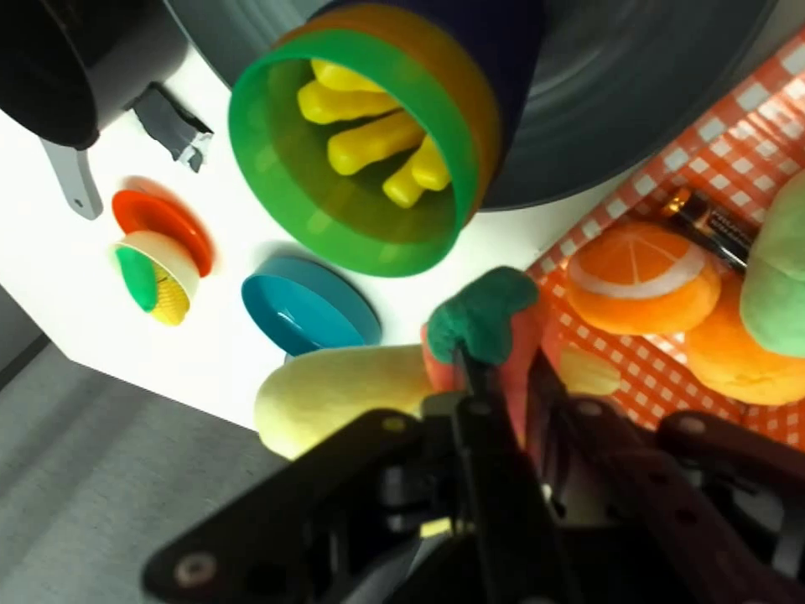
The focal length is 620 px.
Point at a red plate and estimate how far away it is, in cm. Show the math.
Position in the image: (168, 217)
Edges: (112, 197), (212, 252)
Apparent span = √((212 − 112)² + (252 − 197)²) = 114 px
Actual span ≈ 9.4 cm
Distance = focal length × actual span ÷ apparent span = 620 × 9.4 ÷ 114 = 51.1 cm
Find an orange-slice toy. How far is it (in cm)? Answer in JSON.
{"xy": [641, 281], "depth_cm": 23.1}
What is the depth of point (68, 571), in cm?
128.0
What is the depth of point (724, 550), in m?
0.08
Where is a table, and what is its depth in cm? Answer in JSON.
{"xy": [225, 277], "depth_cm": 52.0}
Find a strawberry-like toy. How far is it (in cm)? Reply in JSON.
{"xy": [527, 330], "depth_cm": 16.1}
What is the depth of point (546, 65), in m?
0.25
